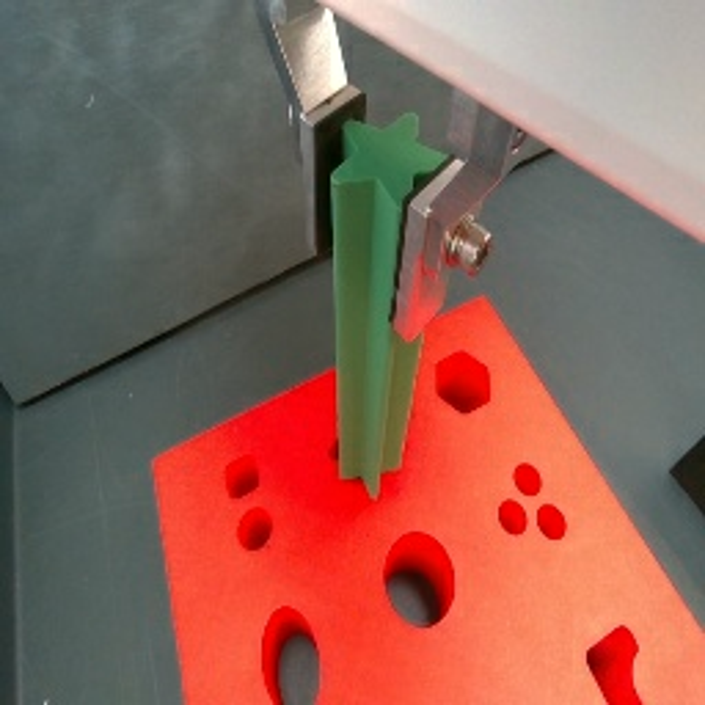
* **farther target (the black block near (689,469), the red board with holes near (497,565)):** black block
